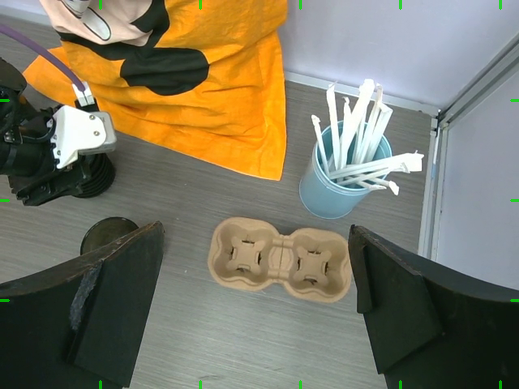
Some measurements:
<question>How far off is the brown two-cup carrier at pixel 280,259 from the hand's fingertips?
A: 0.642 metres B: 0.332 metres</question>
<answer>B</answer>
